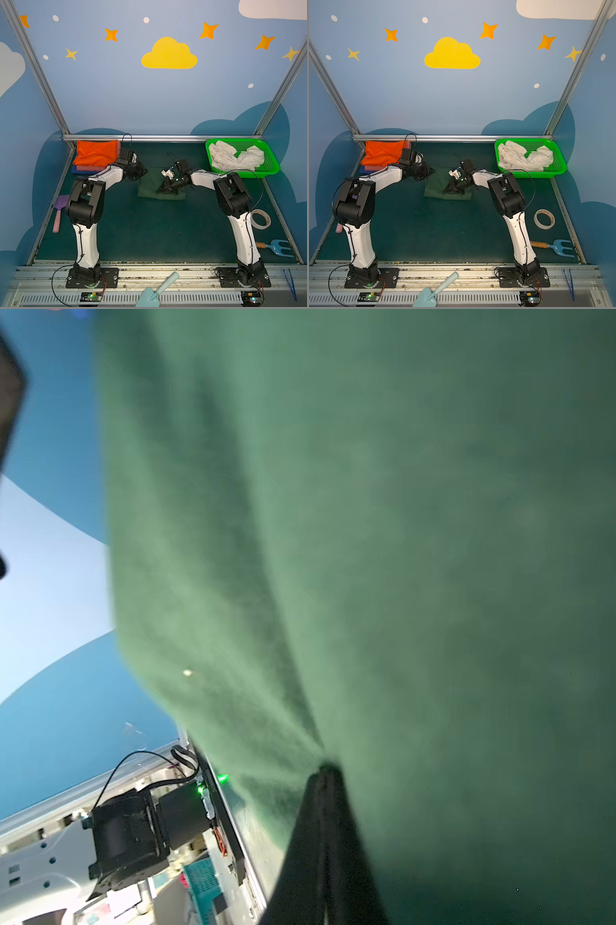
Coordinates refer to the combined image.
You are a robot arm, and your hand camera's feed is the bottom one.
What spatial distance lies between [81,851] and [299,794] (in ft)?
1.348

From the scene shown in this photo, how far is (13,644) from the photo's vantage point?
0.549 meters

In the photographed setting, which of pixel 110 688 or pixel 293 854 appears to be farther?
pixel 110 688

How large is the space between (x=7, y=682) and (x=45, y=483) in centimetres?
32.8

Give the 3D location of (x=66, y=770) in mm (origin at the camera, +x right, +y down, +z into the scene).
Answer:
(-487, 288, 726)

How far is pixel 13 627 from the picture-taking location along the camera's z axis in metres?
0.534

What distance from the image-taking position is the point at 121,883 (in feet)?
1.282

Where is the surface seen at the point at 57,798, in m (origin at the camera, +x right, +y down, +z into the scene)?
(-0.505, 0.342, 0.731)

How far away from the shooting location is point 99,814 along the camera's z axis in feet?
1.370

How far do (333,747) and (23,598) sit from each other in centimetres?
60.3

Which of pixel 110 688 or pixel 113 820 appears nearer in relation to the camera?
pixel 113 820

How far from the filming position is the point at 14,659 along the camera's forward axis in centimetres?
56.5

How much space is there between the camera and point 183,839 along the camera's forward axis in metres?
0.431

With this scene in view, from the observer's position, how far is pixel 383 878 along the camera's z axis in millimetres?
82

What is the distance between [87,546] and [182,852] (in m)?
0.411

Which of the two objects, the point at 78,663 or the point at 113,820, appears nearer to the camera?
the point at 113,820

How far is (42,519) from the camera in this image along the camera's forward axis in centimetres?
47.0
